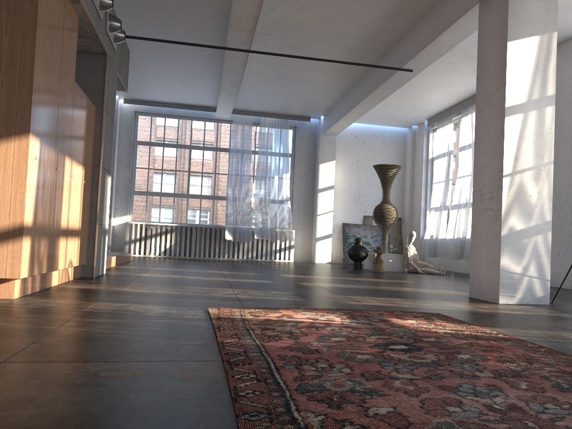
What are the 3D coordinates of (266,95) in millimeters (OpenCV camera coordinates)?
(-969, -3072, 11681)

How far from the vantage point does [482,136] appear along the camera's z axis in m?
5.47

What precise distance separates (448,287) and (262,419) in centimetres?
582

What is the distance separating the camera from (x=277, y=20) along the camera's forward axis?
303 inches

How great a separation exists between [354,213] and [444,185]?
111 inches

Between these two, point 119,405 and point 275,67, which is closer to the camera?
point 119,405

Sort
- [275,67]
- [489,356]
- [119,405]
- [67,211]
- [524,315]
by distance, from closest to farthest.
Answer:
[119,405] → [489,356] → [524,315] → [67,211] → [275,67]

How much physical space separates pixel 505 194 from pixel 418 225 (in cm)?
859

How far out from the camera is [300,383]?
182 cm

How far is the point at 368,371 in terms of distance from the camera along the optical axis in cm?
203

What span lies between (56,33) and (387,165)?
296 inches

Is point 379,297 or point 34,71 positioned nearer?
point 34,71

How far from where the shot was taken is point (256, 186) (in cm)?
1317

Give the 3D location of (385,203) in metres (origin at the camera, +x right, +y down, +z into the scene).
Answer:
(1.72, -0.49, 10.90)

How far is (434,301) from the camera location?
16.3ft

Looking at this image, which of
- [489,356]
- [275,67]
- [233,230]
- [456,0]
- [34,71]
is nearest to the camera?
[489,356]

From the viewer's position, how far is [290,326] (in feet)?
9.74

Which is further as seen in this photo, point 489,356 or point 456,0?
point 456,0

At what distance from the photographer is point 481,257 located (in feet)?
17.6

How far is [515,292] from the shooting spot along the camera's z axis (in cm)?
506

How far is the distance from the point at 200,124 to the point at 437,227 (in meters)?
6.70

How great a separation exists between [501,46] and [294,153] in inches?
347

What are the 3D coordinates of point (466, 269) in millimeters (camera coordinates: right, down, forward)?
(3623, 1007, 11264)
